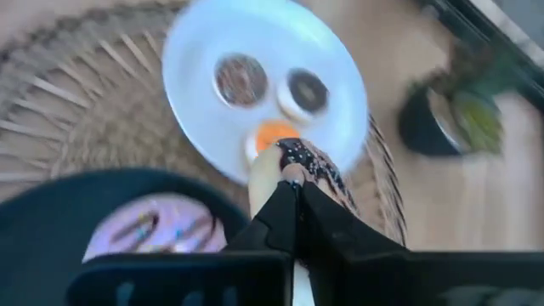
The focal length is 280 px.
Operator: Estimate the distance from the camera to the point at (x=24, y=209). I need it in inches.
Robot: roughly 5.9 inches
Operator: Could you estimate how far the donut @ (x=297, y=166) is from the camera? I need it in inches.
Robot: roughly 4.5 inches
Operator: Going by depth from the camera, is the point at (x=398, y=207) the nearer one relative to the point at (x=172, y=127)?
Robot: no
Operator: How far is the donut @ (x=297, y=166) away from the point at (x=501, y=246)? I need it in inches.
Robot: roughly 15.6 inches
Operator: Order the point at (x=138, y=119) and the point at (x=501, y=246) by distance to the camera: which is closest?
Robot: the point at (x=138, y=119)
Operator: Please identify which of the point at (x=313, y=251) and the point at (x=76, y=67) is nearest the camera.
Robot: the point at (x=313, y=251)
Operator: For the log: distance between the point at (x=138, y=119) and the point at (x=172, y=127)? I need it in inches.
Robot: roughly 1.0 inches
